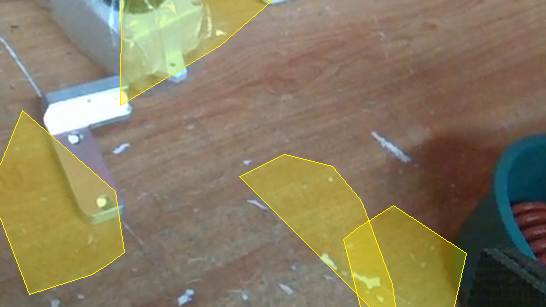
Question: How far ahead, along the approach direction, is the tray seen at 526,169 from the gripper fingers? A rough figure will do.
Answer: ~15cm.

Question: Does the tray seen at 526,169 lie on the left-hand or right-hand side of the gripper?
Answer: Right.

